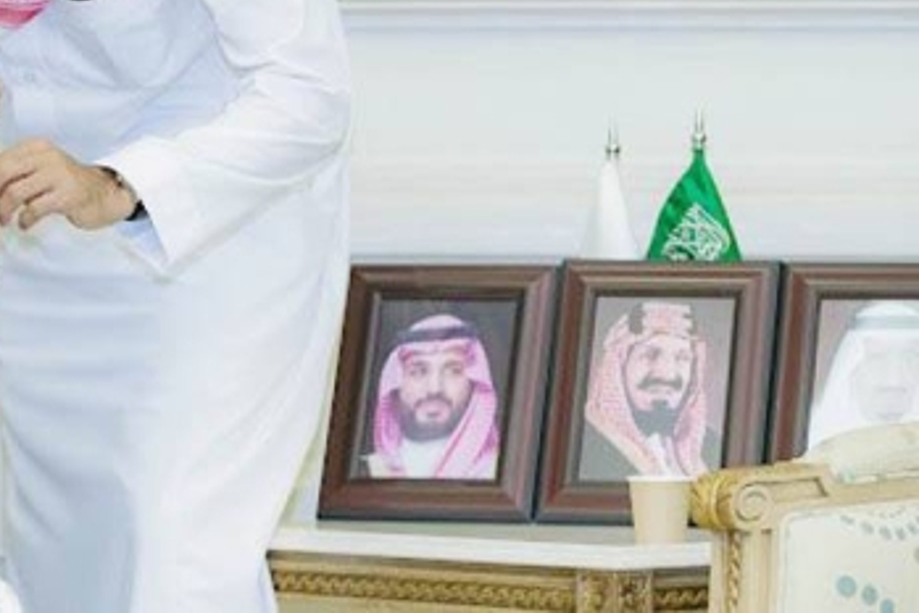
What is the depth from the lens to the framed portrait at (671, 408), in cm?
383.6
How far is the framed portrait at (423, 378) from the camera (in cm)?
388.9
